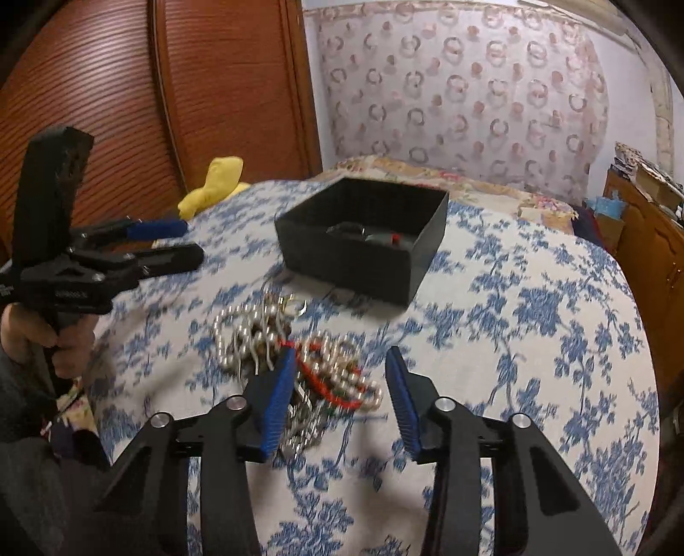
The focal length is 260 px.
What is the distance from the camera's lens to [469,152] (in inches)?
64.83

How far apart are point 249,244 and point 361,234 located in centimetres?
14.5

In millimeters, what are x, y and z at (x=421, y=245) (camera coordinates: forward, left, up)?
(186, -59, 32)

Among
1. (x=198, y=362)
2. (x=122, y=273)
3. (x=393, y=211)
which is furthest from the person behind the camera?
(x=393, y=211)

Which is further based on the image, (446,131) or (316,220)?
(446,131)

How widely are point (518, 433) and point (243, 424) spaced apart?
0.268ft

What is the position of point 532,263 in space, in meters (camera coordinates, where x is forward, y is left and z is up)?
(0.232, -0.210, 0.027)

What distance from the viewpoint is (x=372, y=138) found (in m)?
1.960

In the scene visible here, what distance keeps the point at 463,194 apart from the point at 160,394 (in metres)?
1.250

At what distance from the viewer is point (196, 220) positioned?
41.4cm

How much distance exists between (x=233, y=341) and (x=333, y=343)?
0.266ft

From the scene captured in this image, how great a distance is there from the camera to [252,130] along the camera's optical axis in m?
0.962

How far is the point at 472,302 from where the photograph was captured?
0.204 meters

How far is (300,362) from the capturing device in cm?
14.7

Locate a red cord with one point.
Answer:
[319,383]

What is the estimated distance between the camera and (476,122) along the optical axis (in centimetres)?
146.6

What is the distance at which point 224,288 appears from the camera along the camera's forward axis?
25.3 cm

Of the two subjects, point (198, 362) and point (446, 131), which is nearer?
point (198, 362)
